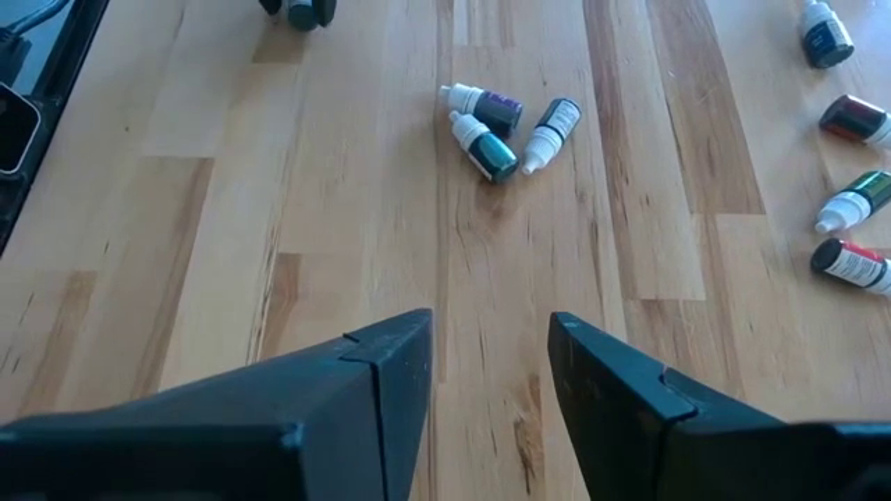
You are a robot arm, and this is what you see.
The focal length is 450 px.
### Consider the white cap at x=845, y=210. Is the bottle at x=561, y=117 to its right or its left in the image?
left

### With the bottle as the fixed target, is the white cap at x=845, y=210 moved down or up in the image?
up

